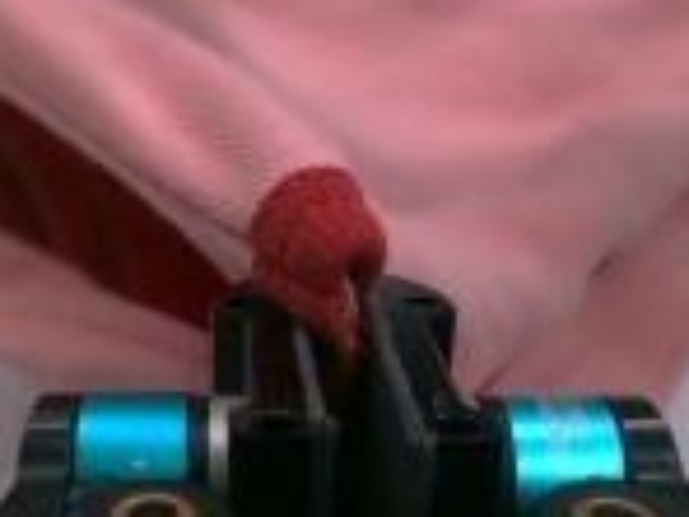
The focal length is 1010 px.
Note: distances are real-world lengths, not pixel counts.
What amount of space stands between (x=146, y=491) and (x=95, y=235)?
0.094m

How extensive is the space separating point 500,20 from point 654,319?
0.360ft

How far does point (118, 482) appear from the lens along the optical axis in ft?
0.239

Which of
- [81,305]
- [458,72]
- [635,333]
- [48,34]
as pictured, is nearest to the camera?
[48,34]

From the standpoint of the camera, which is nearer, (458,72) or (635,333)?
(635,333)

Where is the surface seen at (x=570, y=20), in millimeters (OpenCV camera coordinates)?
(65, -70, 316)

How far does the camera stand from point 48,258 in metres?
0.152

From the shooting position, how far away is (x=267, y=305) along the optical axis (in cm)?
10.2

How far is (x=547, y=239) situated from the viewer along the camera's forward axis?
0.786ft

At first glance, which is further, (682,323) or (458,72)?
(458,72)

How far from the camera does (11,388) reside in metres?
0.196

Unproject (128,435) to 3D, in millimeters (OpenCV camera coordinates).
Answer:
(-18, 15, 82)

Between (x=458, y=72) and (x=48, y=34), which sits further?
(x=458, y=72)

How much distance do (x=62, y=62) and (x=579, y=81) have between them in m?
0.206

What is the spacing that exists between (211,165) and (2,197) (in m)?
0.067

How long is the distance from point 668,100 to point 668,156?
24mm

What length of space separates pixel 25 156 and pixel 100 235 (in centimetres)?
1.7

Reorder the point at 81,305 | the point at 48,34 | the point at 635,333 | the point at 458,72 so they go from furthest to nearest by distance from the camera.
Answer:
1. the point at 458,72
2. the point at 635,333
3. the point at 81,305
4. the point at 48,34

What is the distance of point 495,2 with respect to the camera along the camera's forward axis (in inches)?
12.55

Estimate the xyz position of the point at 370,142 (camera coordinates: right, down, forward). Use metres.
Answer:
(0.006, -0.029, 0.261)

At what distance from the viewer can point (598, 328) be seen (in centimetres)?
24.1

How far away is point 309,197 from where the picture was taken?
0.100 m

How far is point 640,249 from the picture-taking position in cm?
26.1
